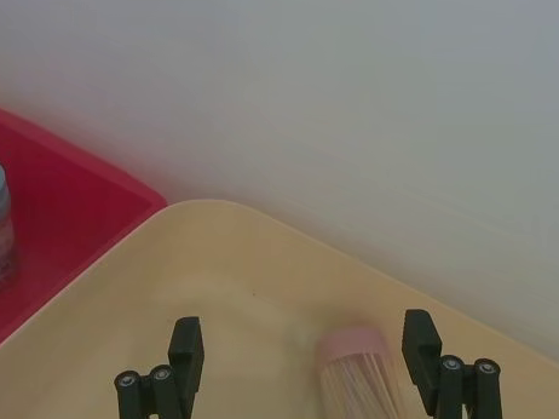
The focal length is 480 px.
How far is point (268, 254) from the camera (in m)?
0.32
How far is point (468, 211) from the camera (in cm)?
27.6
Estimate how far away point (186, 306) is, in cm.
33.6
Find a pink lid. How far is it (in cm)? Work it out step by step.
Position in the image: (345, 342)
Edges: (315, 352), (382, 337)
Apparent size = √((382 - 315)² + (352 - 337)²) = 69 px
Physical size ≈ 4.6 cm
Depth = focal length · physical size / apparent size = 480 · 4.6 / 69 = 32.0 cm
